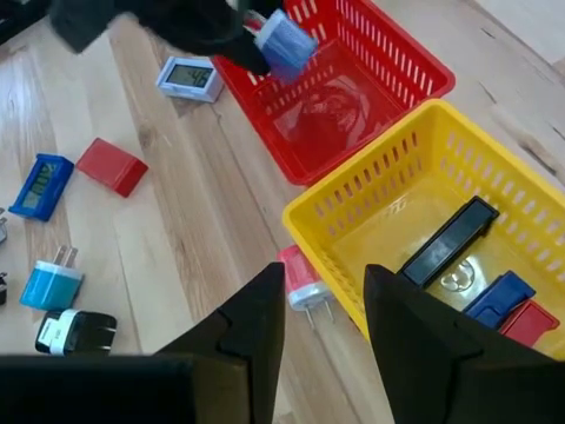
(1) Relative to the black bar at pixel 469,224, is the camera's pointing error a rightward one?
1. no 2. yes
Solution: 1
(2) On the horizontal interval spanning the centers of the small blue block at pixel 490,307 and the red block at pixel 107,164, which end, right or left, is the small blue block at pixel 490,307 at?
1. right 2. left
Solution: 1
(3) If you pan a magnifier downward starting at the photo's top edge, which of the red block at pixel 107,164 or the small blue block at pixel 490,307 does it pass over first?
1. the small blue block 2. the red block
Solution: 2
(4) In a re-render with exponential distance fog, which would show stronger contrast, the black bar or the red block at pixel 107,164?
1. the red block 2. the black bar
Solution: 2
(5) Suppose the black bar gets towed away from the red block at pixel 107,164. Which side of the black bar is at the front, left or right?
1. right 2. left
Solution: 1
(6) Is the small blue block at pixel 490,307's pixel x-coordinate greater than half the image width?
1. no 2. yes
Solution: 2
